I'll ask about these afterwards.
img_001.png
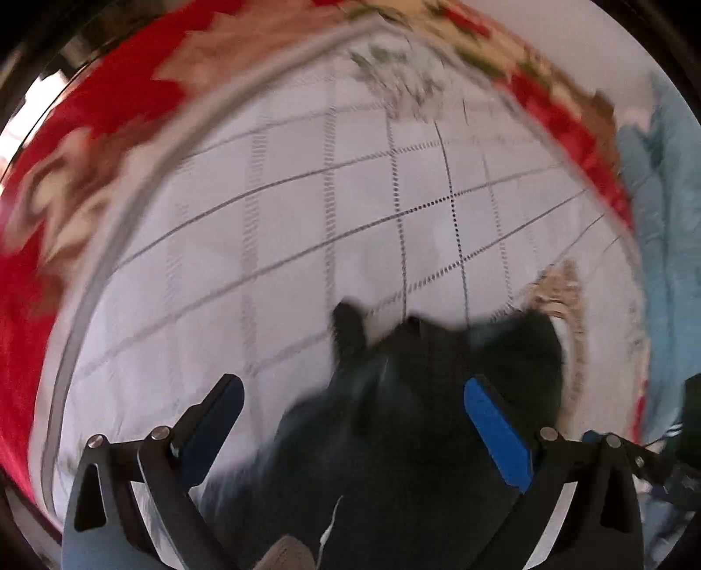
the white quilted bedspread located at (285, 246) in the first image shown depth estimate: 19 centimetres.
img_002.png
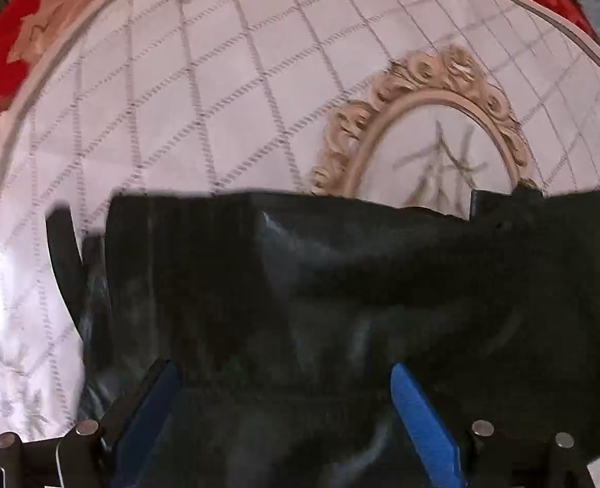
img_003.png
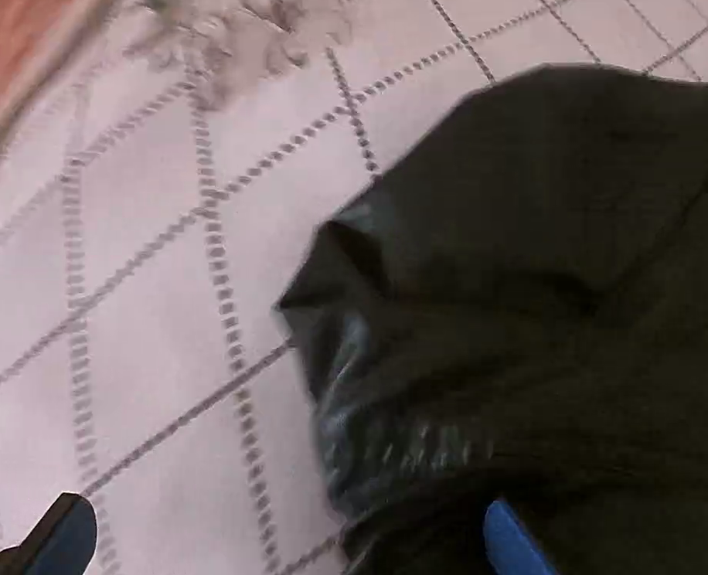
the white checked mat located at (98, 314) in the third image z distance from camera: 19 centimetres.
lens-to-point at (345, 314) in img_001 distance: 18 centimetres.
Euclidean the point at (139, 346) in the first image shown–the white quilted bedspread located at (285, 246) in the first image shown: 14 centimetres.
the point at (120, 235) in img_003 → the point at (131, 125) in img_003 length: 7 centimetres.
